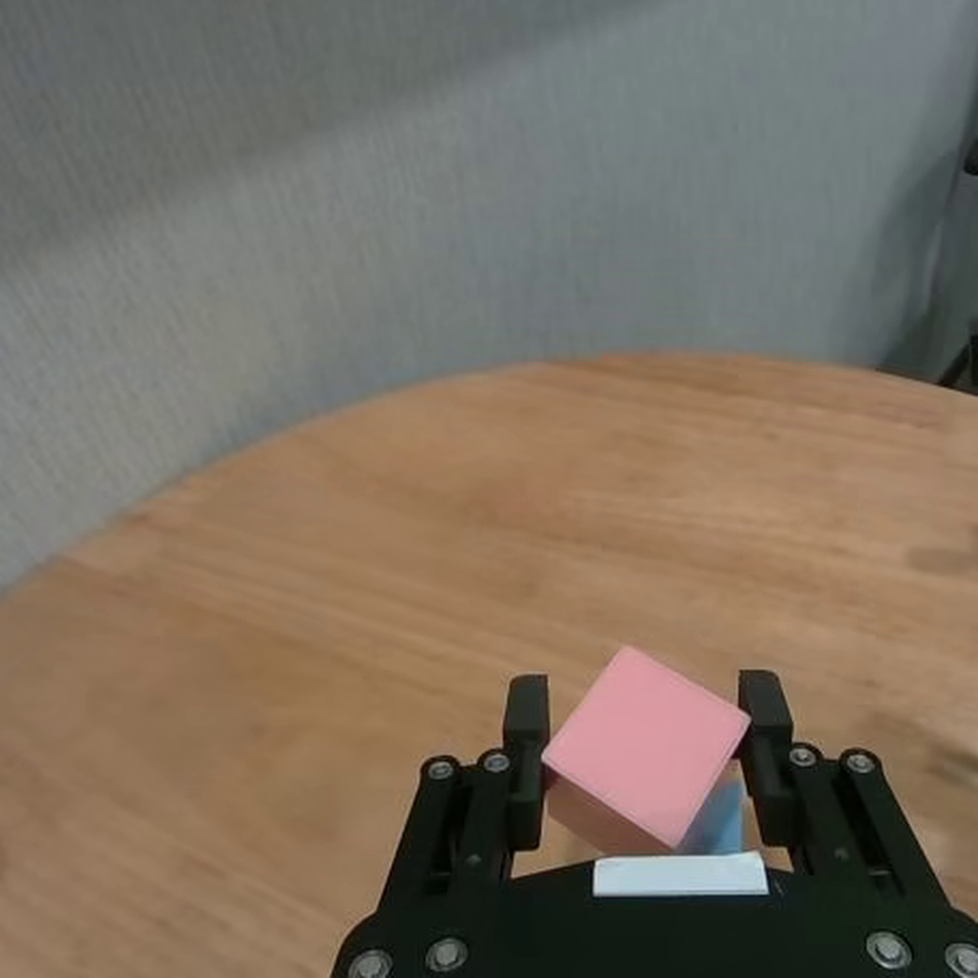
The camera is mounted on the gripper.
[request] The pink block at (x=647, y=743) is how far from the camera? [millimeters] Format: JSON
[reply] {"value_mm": 151}
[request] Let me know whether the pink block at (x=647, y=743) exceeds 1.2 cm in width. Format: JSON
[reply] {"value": true}
